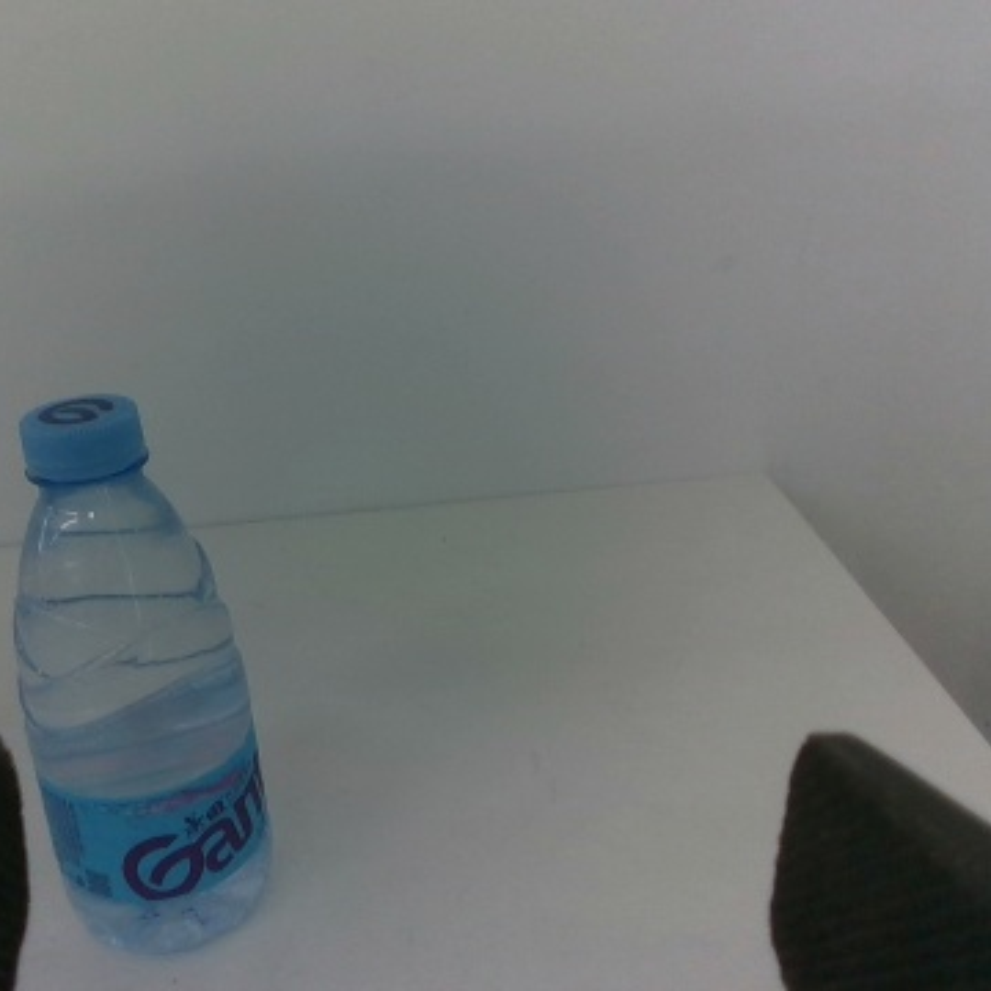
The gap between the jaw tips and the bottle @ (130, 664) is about 23.2 cm.
